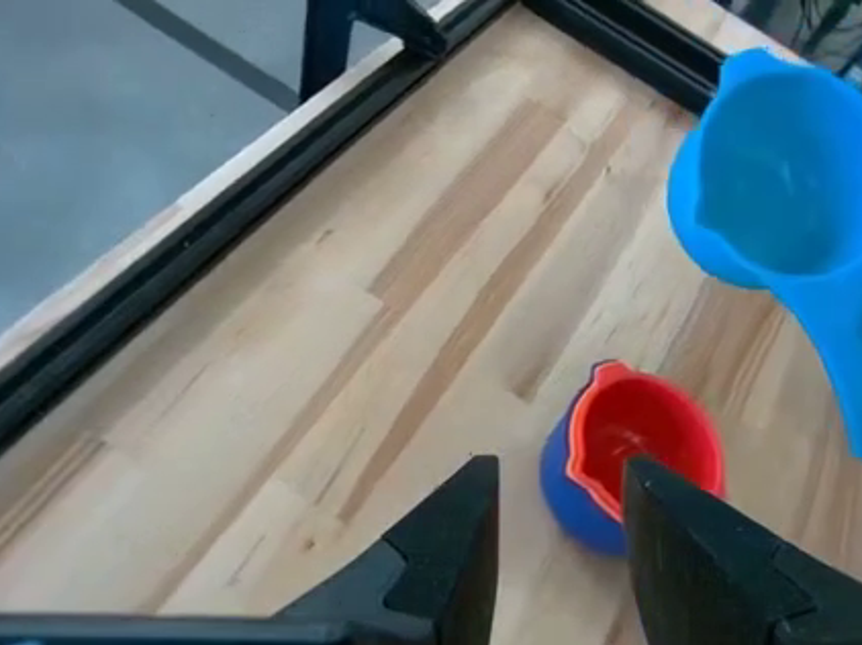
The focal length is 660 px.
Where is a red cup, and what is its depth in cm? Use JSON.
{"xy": [648, 437], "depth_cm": 35.6}
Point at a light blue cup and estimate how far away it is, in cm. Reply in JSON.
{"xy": [789, 172], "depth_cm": 22.1}
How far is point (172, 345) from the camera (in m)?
0.33
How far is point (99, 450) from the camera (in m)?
0.30
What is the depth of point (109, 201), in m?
1.33
